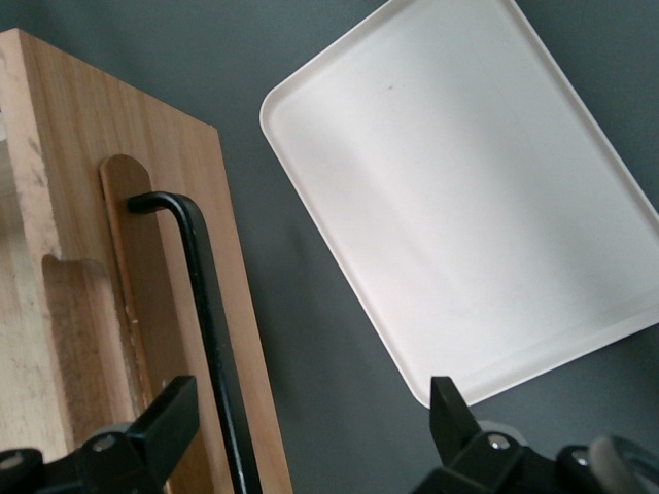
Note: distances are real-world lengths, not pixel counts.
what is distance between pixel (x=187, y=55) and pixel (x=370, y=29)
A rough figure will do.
roughly 218 mm

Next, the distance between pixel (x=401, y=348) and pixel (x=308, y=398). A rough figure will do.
They're about 122 mm apart.

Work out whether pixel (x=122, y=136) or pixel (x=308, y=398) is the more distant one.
Pixel (x=308, y=398) sits farther back.

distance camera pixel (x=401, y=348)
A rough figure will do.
Around 417 mm.

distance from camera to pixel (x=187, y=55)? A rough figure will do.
Roughly 465 mm from the viewpoint.

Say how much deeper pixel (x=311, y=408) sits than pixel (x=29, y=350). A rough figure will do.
It's 175 mm farther away.

